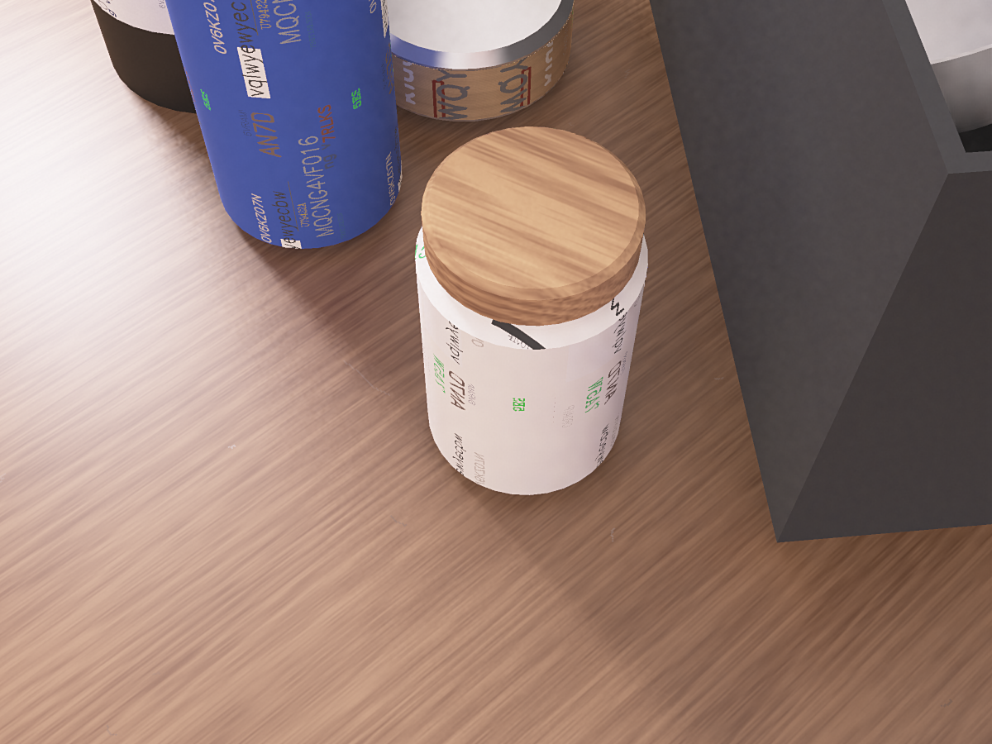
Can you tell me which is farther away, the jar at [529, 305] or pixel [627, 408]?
Pixel [627, 408].
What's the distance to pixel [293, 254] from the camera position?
44.3 centimetres.
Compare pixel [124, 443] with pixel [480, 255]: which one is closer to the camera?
Pixel [480, 255].
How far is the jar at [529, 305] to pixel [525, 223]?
2.3 centimetres.
